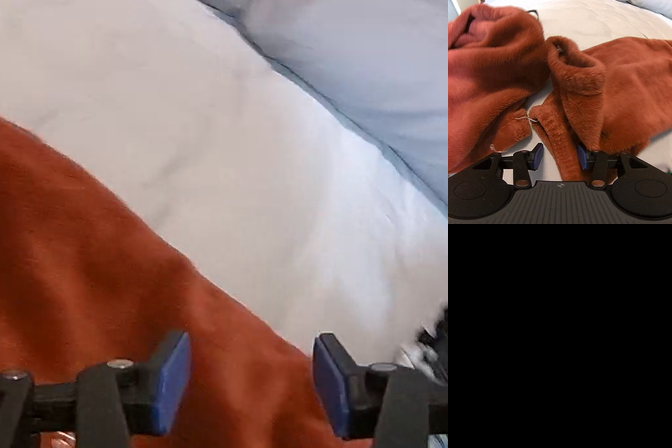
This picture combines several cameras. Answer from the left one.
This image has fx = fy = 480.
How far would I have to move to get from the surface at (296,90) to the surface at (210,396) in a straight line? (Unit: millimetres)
502 mm
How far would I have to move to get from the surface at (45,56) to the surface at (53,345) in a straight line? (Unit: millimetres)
291 mm
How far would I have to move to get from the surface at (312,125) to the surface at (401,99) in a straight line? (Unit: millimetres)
145 mm
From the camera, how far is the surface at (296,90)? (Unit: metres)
0.659 m
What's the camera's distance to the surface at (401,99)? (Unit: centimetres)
64.7 cm
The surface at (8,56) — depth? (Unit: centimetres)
39.8 cm
